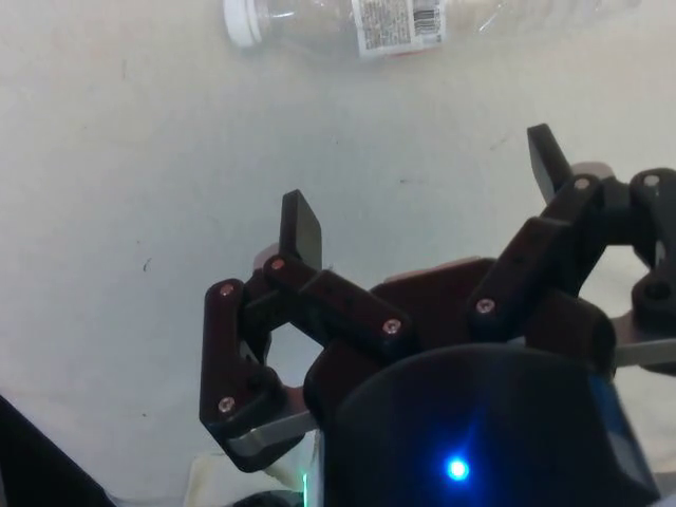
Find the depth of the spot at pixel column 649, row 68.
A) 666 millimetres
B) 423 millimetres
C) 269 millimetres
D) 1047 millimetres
B)
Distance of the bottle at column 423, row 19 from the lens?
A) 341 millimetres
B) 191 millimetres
A)
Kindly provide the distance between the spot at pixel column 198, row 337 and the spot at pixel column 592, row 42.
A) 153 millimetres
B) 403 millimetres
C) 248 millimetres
B)
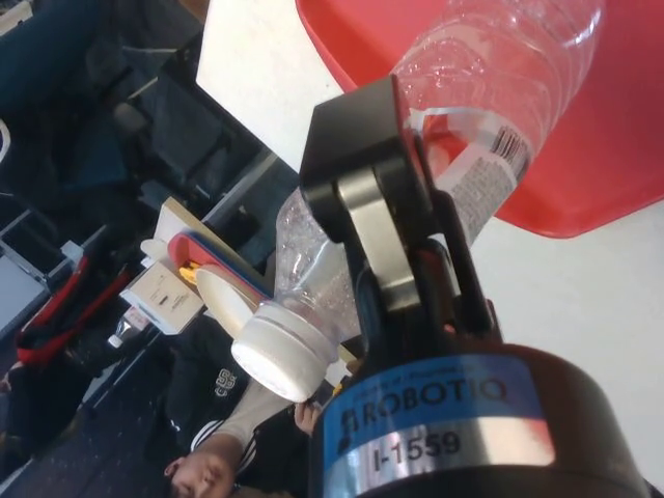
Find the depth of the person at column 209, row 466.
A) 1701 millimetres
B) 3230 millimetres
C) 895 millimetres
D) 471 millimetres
A)
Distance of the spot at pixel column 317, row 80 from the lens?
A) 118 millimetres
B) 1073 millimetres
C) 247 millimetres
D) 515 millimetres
D)
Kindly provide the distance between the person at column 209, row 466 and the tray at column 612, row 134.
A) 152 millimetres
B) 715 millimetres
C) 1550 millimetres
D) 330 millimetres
C)
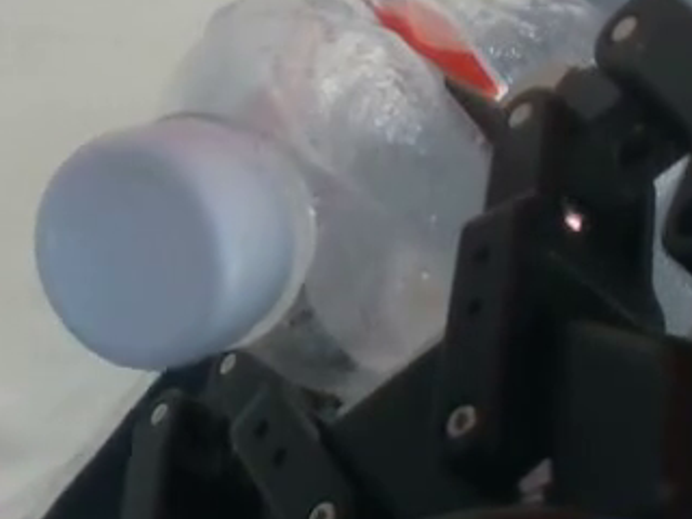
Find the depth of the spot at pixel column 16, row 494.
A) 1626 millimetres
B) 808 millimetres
B)
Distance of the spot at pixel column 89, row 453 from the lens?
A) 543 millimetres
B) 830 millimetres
B)
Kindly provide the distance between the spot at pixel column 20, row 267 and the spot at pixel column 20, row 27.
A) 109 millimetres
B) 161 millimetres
B)
